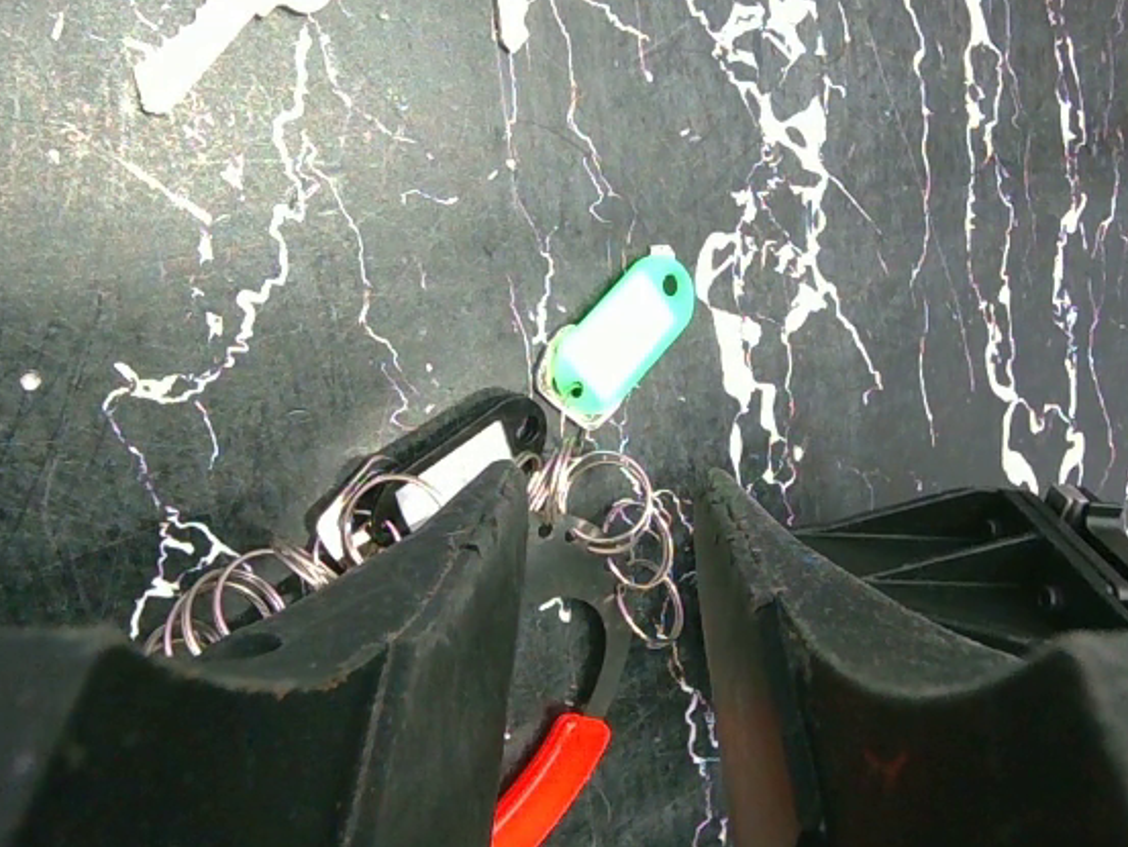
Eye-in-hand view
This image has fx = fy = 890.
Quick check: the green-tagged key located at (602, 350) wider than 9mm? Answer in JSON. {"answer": true}
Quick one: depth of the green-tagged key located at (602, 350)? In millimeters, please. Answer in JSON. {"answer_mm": 219}
